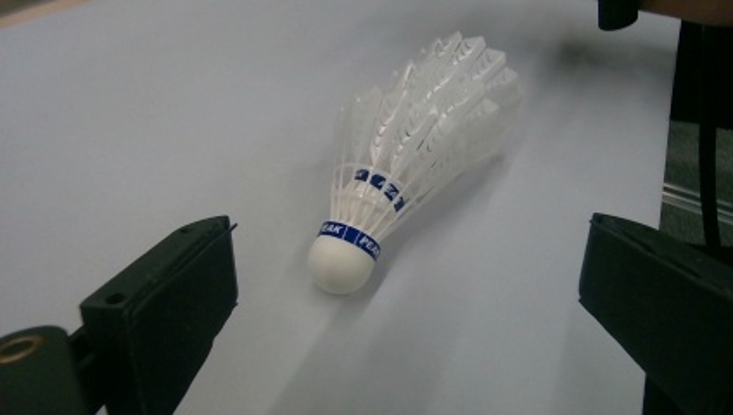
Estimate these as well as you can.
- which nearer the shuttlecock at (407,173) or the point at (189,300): The point at (189,300).
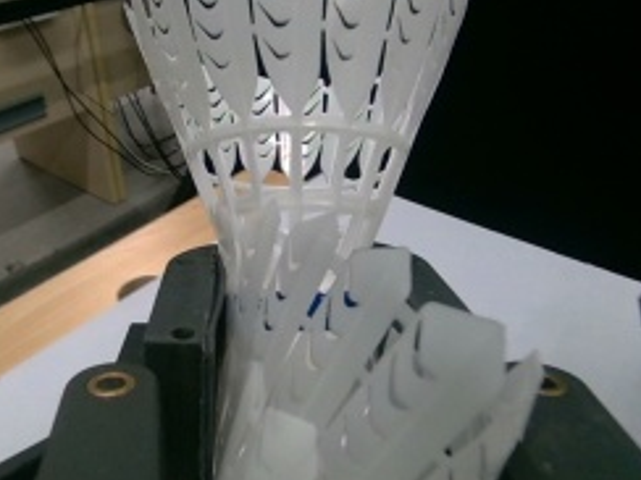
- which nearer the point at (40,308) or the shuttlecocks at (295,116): The shuttlecocks at (295,116).
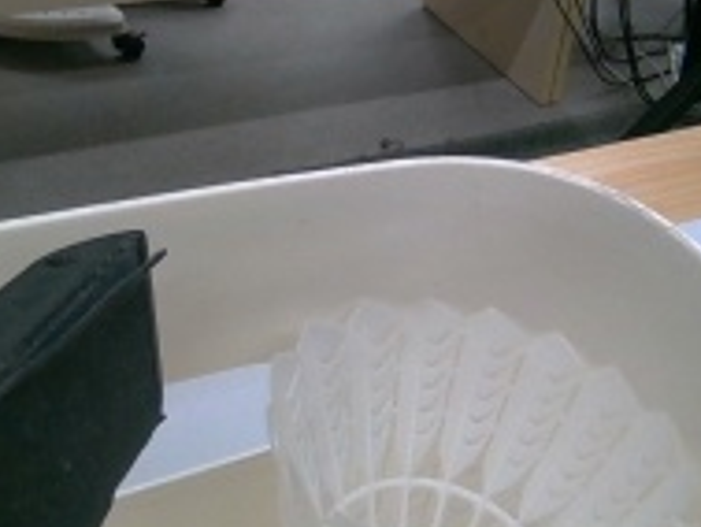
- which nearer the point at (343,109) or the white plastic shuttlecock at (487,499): The white plastic shuttlecock at (487,499).
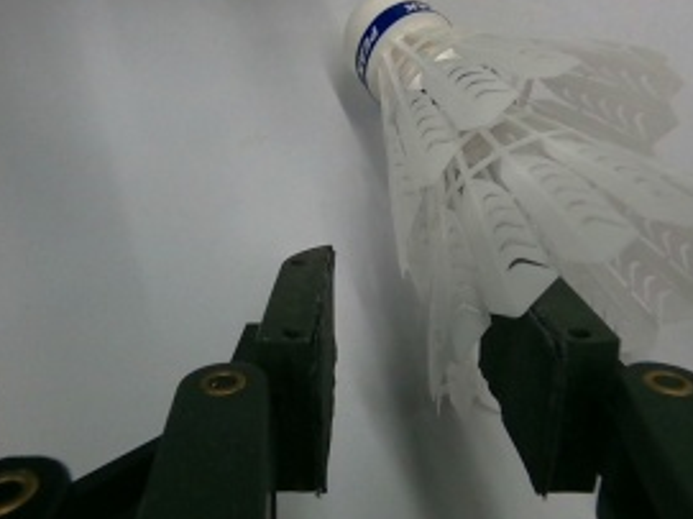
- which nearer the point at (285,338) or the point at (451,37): The point at (285,338).
